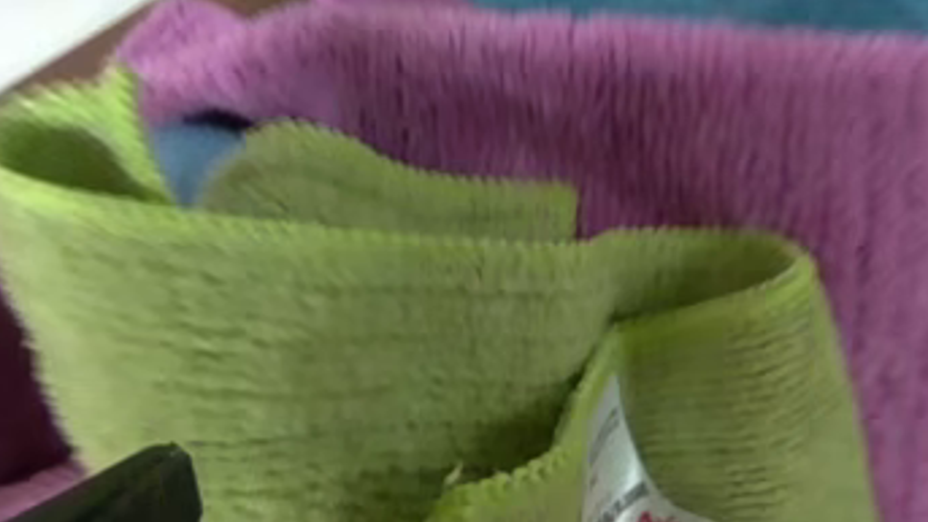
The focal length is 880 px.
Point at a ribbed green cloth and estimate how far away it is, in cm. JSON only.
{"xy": [355, 325], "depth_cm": 12.0}
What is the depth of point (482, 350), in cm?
13.1
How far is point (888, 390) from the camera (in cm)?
15.8
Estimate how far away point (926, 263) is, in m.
0.16
